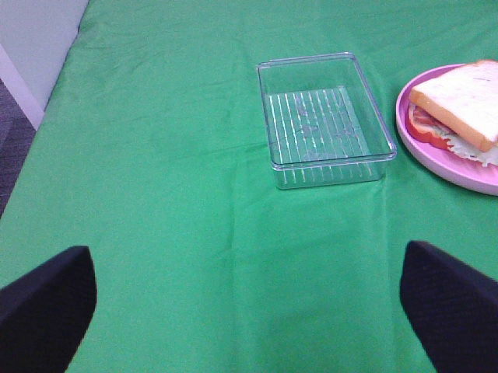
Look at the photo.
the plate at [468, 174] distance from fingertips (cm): 39.2
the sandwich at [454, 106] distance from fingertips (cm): 40.8
